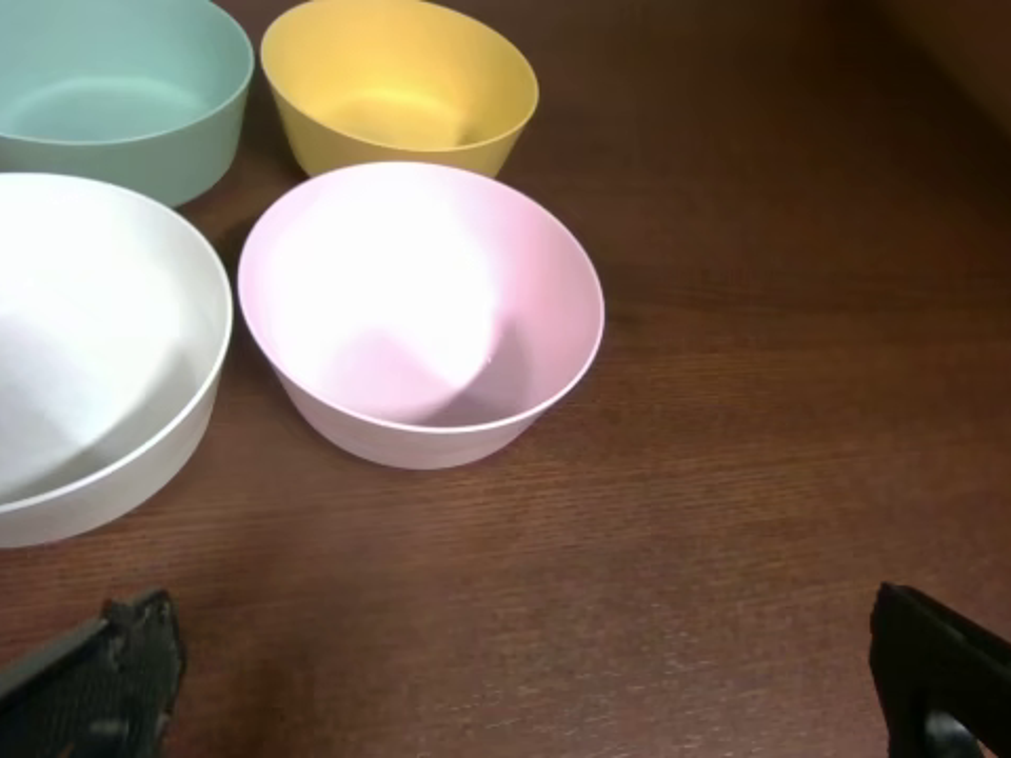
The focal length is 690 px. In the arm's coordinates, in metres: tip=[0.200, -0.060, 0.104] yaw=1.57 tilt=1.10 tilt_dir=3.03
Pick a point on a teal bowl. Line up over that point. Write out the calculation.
Teal bowl: pixel (76, 87)
Going straight down, the gripper lands: below the picture
Offset right in the picture ≈ -0.180 m
Offset up in the picture ≈ 0.260 m
Picture right, in the arm's axes = (cos(yaw), sin(yaw)) = (cos(1.57), sin(1.57)) = (0.001, 1.000)
Picture up, in the arm's axes = (-sin(yaw), cos(yaw)) = (-1.000, 0.001)
Move = offset right · picture right + offset up · picture up = -0.180 · (0.001, 1.000) + 0.260 · (-1.000, 0.001) = (-0.260, -0.180) m
Target = tip + move = (0.200, -0.060) + (-0.260, -0.180) = (-0.060, -0.240) m
Distance to move = √((-0.260)² + (-0.180)²) = 0.316 m
Lined up before moving (within 0.02 m)? 0.316 ≥ 0.02, so no
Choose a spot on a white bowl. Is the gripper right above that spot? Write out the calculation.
White bowl: pixel (22, 348)
Going straight down, the gripper lands: below the picture
Offset right in the picture ≈ -0.147 m
Offset up in the picture ≈ 0.119 m
Picture right, in the arm's axes = (cos(yaw), sin(yaw)) = (cos(1.57), sin(1.57)) = (0.001, 1.000)
Picture up, in the arm's axes = (-sin(yaw), cos(yaw)) = (-1.000, 0.001)
Move = offset right · picture right + offset up · picture up = -0.147 · (0.001, 1.000) + 0.119 · (-1.000, 0.001) = (-0.119, -0.147) m
Target = tip + move = (0.200, -0.060) + (-0.119, -0.147) = (0.081, -0.207) m
Distance to move = √((-0.119)² + (-0.147)²) = 0.189 m
Lined up (within 0.02 m)? 0.189 ≥ 0.02, so no
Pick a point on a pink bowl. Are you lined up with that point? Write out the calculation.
Pink bowl: pixel (422, 306)
Going straight down, the gripper lands: below the picture
Offset right in the picture ≈ -0.013 m
Offset up in the picture ≈ 0.164 m
Picture right, in the arm's axes = (cos(yaw), sin(yaw)) = (cos(1.57), sin(1.57)) = (0.001, 1.000)
Picture up, in the arm's axes = (-sin(yaw), cos(yaw)) = (-1.000, 0.001)
Move = offset right · picture right + offset up · picture up = -0.013 · (0.001, 1.000) + 0.164 · (-1.000, 0.001) = (-0.164, -0.013) m
Target = tip + move = (0.200, -0.060) + (-0.164, -0.013) = (0.036, -0.073) m
Distance to move = √((-0.164)² + (-0.013)²) = 0.165 m
Lined up (within 0.02 m)? 0.165 ≥ 0.02, so no
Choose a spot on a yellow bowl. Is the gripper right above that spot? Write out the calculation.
Yellow bowl: pixel (401, 87)
Going straight down, the gripper lands: below the picture
Offset right in the picture ≈ -0.038 m
Offset up in the picture ≈ 0.305 m
Picture right, in the arm's axes = (cos(yaw), sin(yaw)) = (cos(1.57), sin(1.57)) = (0.001, 1.000)
Picture up, in the arm's axes = (-sin(yaw), cos(yaw)) = (-1.000, 0.001)
Move = offset right · picture right + offset up · picture up = -0.038 · (0.001, 1.000) + 0.305 · (-1.000, 0.001) = (-0.305, -0.038) m
Target = tip + move = (0.200, -0.060) + (-0.305, -0.038) = (-0.105, -0.098) m
Distance to move = √((-0.305)² + (-0.038)²) = 0.307 m
Lined up (within 0.02 m)? 0.307 ≥ 0.02, so no
